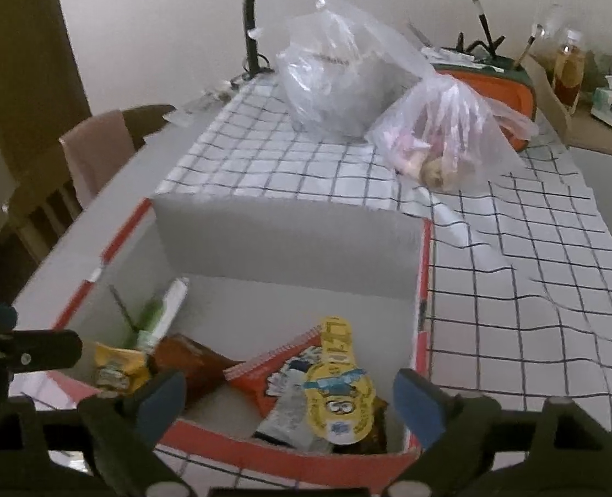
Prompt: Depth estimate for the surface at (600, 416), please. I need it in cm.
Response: 28.9

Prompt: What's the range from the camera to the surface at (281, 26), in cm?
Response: 64.7

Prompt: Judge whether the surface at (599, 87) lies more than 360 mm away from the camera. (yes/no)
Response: yes

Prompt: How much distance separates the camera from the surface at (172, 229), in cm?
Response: 42.5

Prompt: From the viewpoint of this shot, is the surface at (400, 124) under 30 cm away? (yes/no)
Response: no

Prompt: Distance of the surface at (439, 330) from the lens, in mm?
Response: 391

